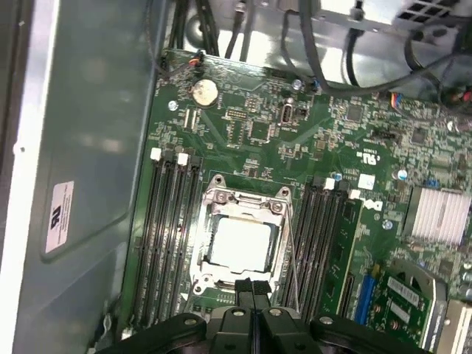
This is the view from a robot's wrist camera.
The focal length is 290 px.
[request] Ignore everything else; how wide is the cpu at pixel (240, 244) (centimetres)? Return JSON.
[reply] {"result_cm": 4.6}
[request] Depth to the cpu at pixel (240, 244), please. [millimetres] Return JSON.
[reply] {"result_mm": 241}
